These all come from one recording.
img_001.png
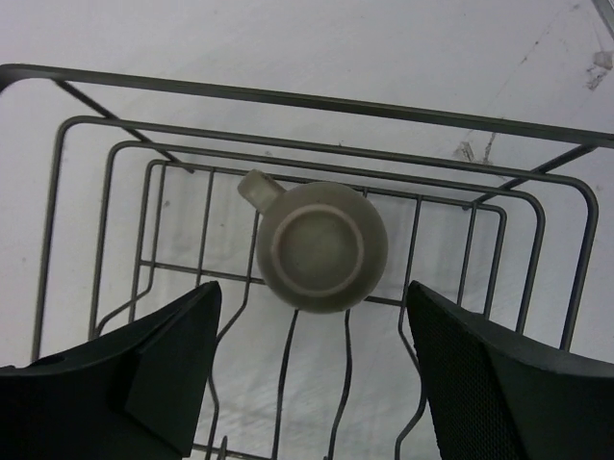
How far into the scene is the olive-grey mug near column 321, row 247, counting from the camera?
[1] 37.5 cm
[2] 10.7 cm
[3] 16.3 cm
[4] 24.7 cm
[3] 16.3 cm
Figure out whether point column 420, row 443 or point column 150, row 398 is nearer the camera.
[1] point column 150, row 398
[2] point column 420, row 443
[1] point column 150, row 398
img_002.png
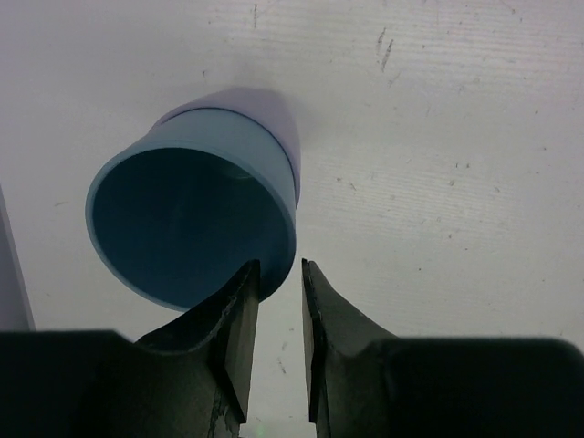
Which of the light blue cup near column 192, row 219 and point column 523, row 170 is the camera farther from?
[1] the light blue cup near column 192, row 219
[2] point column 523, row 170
[2] point column 523, row 170
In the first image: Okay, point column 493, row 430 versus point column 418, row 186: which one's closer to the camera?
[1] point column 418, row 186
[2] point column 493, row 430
[2] point column 493, row 430
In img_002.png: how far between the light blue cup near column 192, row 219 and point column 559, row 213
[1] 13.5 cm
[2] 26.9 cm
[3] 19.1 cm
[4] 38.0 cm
[2] 26.9 cm
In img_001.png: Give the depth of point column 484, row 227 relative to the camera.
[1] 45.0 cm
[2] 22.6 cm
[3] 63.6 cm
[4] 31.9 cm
[2] 22.6 cm
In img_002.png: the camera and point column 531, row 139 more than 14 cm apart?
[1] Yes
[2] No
[1] Yes
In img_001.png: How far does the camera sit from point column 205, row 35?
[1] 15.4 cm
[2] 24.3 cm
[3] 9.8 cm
[2] 24.3 cm
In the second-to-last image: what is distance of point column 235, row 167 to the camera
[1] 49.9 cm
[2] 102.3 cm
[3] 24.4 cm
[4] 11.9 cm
[3] 24.4 cm
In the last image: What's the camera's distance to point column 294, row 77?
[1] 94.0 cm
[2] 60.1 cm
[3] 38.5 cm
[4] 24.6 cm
[4] 24.6 cm
